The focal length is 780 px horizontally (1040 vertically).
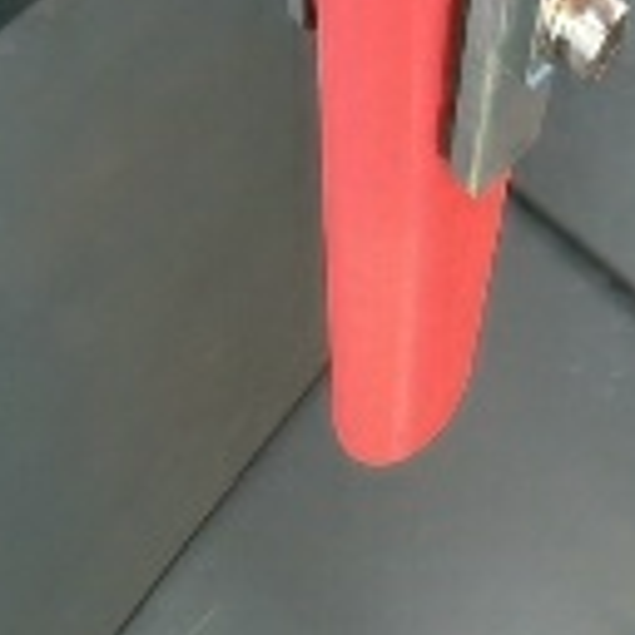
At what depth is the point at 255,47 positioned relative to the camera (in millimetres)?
418

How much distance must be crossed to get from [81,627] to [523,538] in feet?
0.745

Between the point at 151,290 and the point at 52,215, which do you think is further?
the point at 151,290

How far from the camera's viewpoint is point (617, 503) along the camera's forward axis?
0.427 metres

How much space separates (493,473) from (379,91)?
31.0 centimetres

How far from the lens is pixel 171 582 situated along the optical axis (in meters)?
0.418

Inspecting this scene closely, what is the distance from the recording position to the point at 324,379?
0.461 m

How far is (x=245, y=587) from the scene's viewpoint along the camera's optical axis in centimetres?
41.6

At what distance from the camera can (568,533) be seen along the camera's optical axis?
421 millimetres

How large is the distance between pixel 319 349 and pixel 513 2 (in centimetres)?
33.6

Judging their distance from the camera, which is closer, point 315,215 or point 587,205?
point 315,215

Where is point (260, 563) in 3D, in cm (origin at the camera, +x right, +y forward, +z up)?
(-2.9, 42.1, -9.6)

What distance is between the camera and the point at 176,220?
1.316ft

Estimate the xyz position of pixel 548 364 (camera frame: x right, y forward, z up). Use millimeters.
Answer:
(138, 463, -21)

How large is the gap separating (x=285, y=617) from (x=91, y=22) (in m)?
0.243

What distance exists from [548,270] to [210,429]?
0.225m

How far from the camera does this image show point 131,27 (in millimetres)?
382

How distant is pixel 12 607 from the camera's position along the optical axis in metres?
0.373

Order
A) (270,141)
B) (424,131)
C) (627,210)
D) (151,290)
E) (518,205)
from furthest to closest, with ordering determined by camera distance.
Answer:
1. (518,205)
2. (627,210)
3. (270,141)
4. (151,290)
5. (424,131)

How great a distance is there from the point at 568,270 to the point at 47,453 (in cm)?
31.6

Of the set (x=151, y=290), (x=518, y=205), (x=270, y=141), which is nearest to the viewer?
(x=151, y=290)

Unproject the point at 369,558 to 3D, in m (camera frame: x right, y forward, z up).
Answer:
(0.028, 0.420, -0.094)

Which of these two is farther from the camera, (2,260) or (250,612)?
(250,612)
